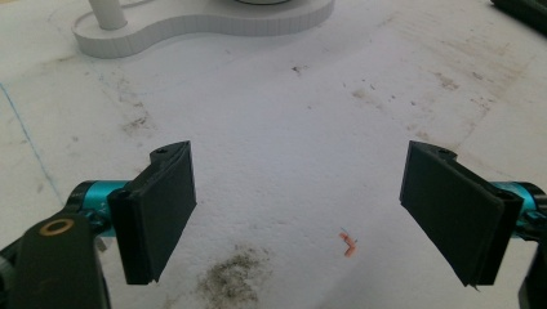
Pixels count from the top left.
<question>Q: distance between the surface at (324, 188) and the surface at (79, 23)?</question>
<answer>~22.6 cm</answer>
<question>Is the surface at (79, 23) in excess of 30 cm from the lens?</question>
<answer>no</answer>
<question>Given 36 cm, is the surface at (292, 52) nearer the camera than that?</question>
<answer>yes</answer>
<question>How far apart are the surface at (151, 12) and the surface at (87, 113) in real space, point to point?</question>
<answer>~11.2 cm</answer>
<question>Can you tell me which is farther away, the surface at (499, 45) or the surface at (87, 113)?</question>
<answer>the surface at (499, 45)</answer>
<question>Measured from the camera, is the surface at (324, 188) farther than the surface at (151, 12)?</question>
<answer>no</answer>
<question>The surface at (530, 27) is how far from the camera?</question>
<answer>~28.0 cm</answer>
